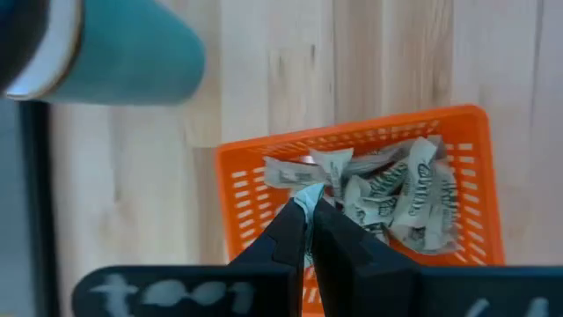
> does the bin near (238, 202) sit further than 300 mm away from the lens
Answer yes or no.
no
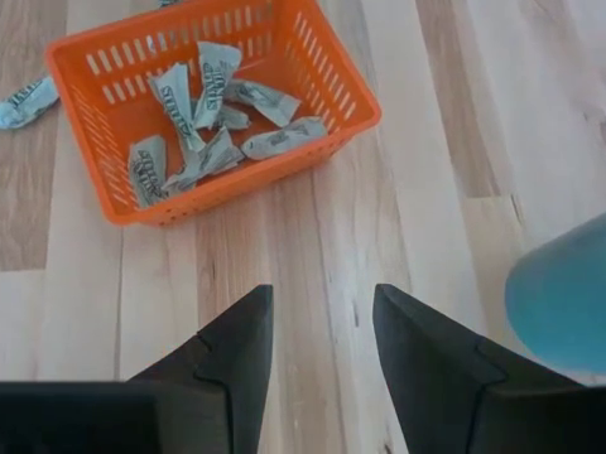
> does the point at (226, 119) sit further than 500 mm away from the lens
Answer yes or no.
no
